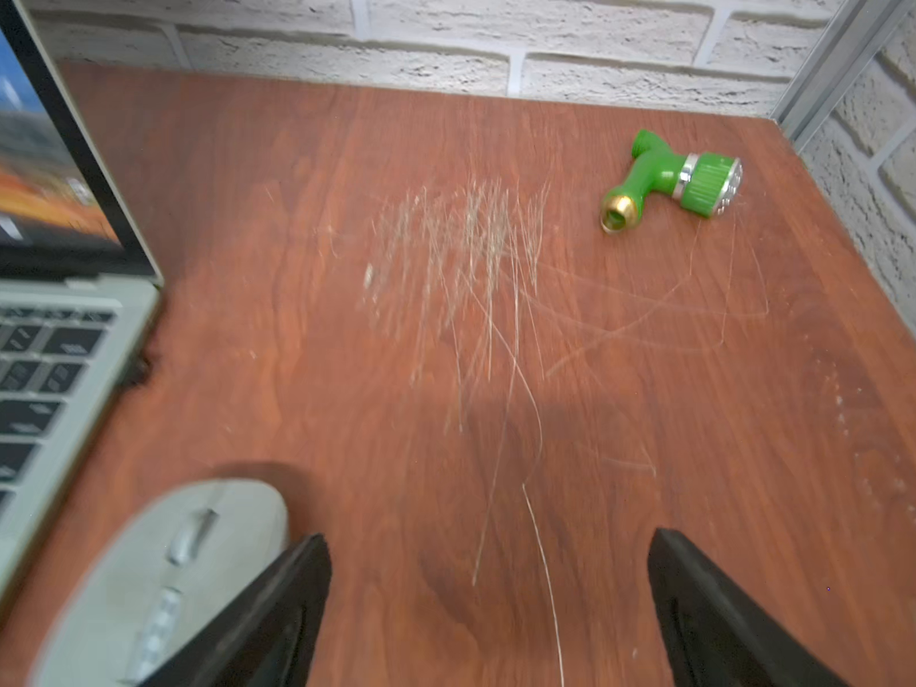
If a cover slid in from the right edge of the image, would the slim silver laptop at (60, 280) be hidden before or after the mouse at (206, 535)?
after
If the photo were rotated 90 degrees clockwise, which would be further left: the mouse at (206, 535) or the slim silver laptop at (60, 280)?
the mouse
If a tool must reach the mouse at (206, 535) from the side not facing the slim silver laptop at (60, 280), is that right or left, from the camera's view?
right
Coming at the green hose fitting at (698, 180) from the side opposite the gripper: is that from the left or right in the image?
right
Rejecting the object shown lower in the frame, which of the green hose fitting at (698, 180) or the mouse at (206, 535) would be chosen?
the green hose fitting
